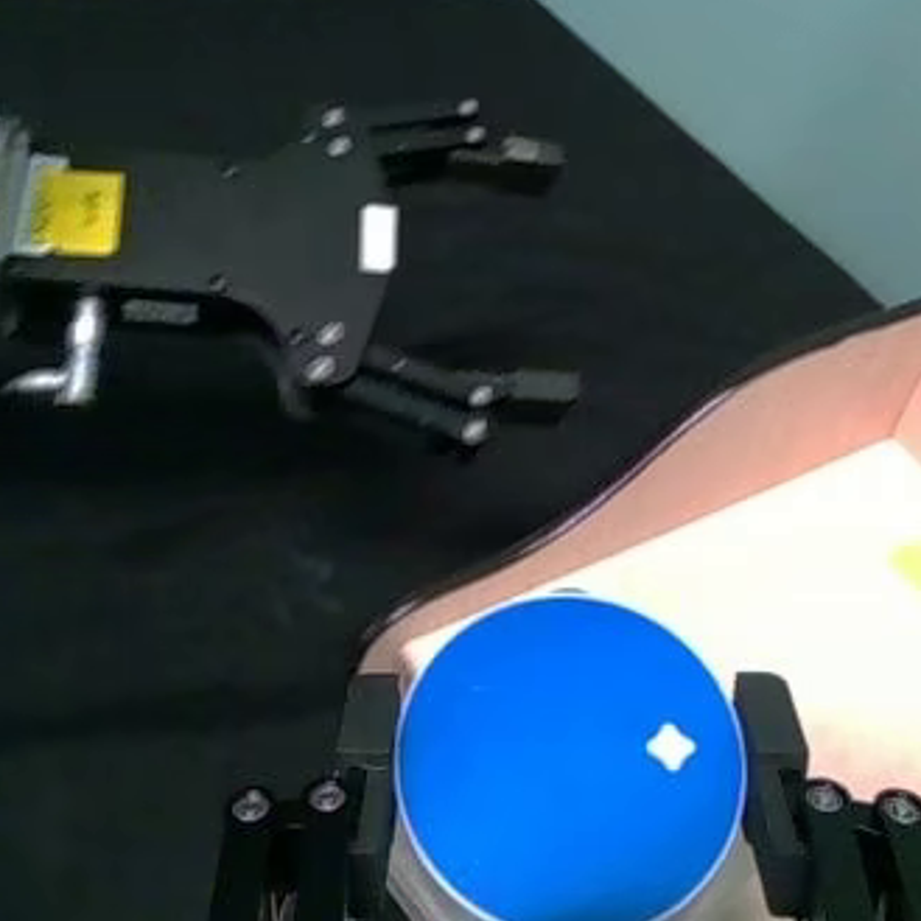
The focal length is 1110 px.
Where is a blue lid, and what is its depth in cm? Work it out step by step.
Position in the image: (569, 765)
Opposite edges: (396, 767), (743, 767)
Span in pixels = 743 - 396 = 347 px
Real span ~ 4.6 cm
Depth = focal length * real span / span in pixels = 1110 * 4.6 / 347 = 14.7 cm
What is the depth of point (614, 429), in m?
0.455
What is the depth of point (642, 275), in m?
0.541
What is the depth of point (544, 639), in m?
0.156
